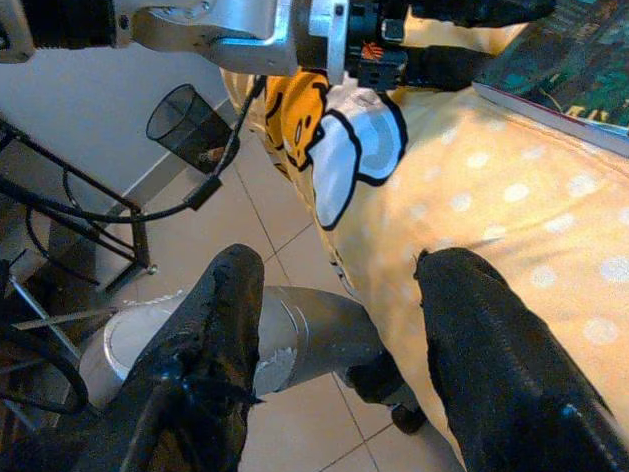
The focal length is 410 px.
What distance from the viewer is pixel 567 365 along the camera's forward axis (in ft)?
0.20

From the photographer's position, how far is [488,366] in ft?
0.22

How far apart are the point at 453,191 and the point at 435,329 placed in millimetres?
139

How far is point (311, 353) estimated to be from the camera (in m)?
0.37

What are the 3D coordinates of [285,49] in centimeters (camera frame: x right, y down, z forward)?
(-1.6, -9.9, 21.4)

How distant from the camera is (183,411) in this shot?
0.06 meters

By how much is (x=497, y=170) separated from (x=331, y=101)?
17.6 centimetres

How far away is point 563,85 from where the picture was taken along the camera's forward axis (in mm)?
198

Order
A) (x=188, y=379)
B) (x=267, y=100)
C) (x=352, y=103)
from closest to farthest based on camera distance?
(x=188, y=379), (x=352, y=103), (x=267, y=100)

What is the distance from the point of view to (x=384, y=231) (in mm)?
246

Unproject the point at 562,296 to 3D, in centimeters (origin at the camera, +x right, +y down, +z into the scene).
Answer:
(10.0, 2.5, 16.5)

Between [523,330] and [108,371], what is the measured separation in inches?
10.12

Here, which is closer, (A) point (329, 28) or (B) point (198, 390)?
(B) point (198, 390)

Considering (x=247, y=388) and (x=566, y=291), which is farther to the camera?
(x=566, y=291)

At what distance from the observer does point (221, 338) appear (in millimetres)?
68

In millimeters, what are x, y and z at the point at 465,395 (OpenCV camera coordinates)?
(28, 29, 75)

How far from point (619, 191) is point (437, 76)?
12.8cm

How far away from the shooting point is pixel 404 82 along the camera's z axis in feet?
0.85

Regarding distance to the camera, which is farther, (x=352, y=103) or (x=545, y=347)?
(x=352, y=103)

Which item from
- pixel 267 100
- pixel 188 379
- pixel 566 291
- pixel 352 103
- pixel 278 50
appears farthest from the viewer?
pixel 267 100

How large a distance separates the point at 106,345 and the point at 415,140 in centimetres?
23.3

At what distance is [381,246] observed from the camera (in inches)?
9.77

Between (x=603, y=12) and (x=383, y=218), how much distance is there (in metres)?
0.15
